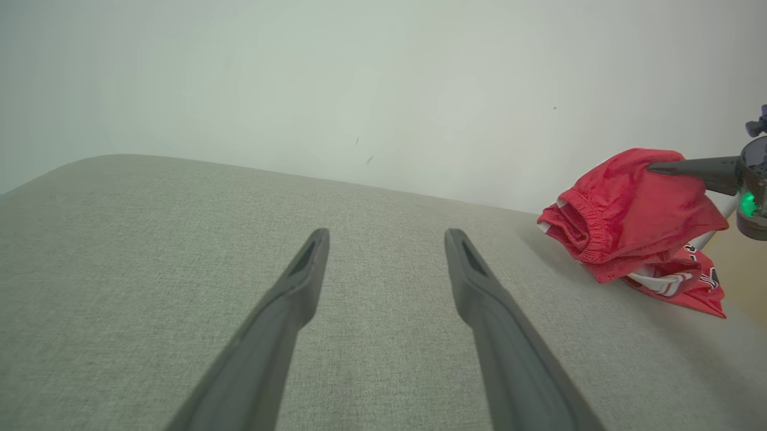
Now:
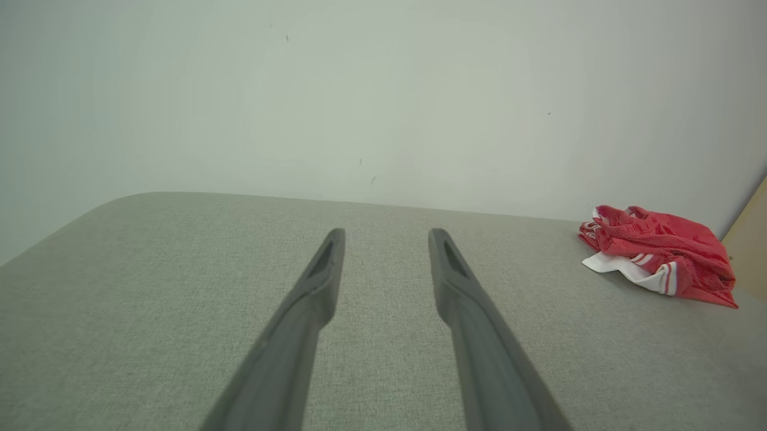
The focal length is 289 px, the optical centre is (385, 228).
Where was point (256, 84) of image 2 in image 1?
[250, 43]
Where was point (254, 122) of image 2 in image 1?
[246, 86]
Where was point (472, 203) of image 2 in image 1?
[469, 194]
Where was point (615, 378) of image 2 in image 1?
[618, 385]
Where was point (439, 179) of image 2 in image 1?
[439, 166]
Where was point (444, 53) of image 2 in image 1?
[458, 31]
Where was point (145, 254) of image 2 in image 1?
[115, 223]
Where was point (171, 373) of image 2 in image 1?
[139, 364]
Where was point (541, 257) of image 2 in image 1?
[542, 255]
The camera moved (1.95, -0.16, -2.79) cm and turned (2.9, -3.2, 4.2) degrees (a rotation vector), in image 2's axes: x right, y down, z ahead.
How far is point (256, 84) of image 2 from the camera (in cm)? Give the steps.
Same point in image 1: (250, 43)
Lens distortion: small
Corrected for the turn = (250, 43) rotated by (-2.9, 3.2, -4.2) degrees = (261, 76)
Parallax in y = 76 - 84 = -8 px, too small to triangulate
Depth by eye ≈ 50.2 cm
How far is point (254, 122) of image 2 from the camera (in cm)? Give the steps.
Same point in image 1: (246, 86)
Lens distortion: small
Corrected for the turn = (246, 86) rotated by (-2.9, 3.2, -4.2) degrees = (259, 116)
Parallax in y = 116 - 122 = -6 px, too small to triangulate
Depth by eye ≈ 53.0 cm
